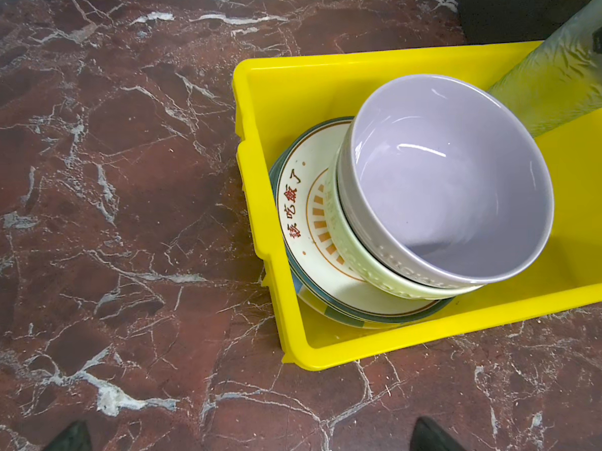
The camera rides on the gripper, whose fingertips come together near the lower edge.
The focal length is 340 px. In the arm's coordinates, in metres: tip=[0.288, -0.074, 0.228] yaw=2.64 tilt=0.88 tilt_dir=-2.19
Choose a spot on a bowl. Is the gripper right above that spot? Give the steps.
Bowl: pixel (445, 182)
Spot straight below the gripper: (212, 409)
Gap right in the image: about 0.194 m
Gap up in the image: about 0.169 m
Image right, in the arm's axes = (cos(yaw), sin(yaw)) = (cos(2.64), sin(2.64)) = (-0.877, 0.481)
Image up, in the arm's axes = (-sin(yaw), cos(yaw)) = (-0.481, -0.877)
Move = gap right * image right + gap up * image up = 0.194 * (-0.877, 0.481) + 0.169 * (-0.481, -0.877) = (-0.251, -0.055) m
Target = tip + move = (0.288, -0.074) + (-0.251, -0.055) = (0.037, -0.129) m
Distance to move = sqrt((-0.251)^2 + (-0.055)^2) = 0.257 m
Lined up (within 0.02 m)? 0.257 >= 0.02, so no
